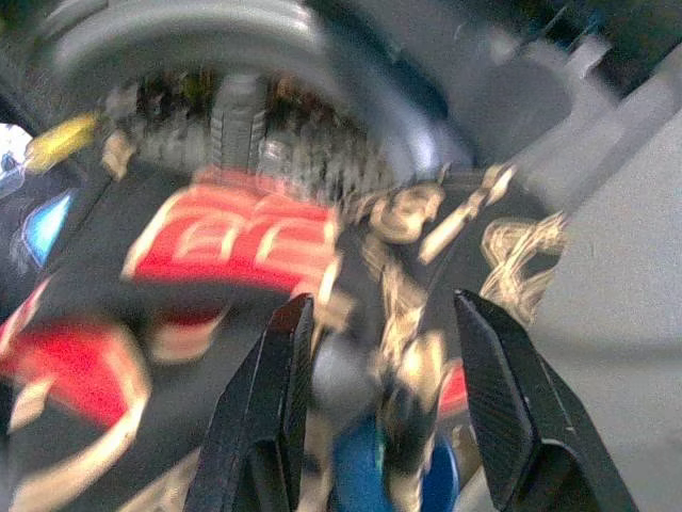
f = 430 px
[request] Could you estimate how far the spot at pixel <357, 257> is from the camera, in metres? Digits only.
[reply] 0.144
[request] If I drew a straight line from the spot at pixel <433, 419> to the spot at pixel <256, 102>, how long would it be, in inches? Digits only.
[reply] 22.1
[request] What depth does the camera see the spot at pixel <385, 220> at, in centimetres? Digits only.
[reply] 17.7
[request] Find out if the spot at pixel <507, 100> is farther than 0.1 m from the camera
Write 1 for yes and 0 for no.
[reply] 1
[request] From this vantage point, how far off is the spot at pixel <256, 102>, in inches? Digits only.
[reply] 23.9
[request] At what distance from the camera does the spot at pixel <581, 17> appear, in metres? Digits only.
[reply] 0.267
